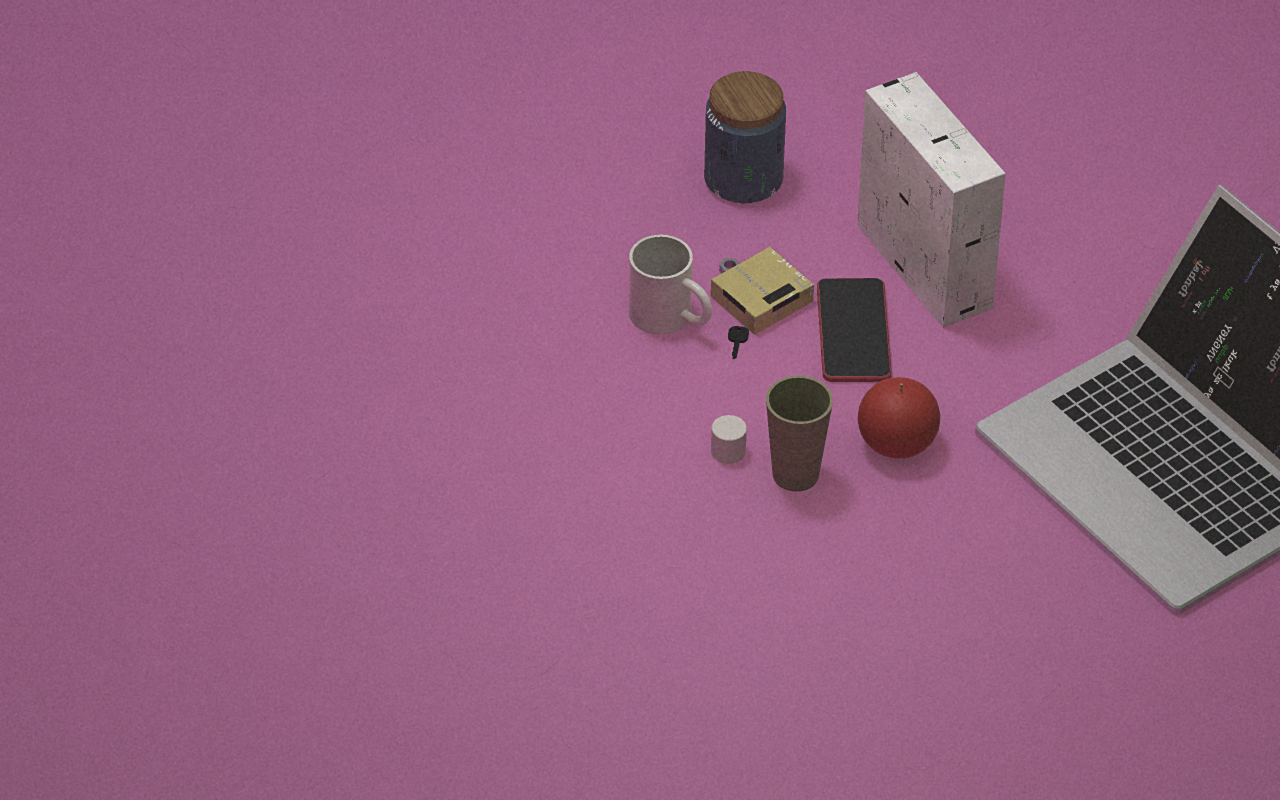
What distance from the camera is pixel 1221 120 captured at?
15.924ft

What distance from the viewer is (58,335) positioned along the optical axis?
15.121 ft

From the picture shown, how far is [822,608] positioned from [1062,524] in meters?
0.27

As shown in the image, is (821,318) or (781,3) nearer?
(821,318)

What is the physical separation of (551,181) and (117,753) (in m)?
0.89

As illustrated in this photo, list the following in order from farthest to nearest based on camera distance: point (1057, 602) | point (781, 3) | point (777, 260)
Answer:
point (781, 3)
point (777, 260)
point (1057, 602)

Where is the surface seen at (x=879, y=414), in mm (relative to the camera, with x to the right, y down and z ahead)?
(239, 14, 4450)

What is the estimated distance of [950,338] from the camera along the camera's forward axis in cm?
461.8

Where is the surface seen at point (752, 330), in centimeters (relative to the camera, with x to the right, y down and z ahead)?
(11.6, -7.2, 461.7)

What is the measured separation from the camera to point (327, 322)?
462.6cm

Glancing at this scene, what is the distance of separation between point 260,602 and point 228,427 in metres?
0.24

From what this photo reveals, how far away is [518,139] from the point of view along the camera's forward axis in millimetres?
4822

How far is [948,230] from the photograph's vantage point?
4532mm

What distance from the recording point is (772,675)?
169.19 inches

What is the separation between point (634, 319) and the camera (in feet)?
15.16

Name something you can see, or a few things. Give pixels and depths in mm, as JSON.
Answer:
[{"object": "laptop", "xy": [1172, 420], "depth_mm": 4522}, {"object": "mug", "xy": [664, 286], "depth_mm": 4568}]

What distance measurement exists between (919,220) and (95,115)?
922mm

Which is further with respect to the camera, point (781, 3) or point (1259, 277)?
point (781, 3)
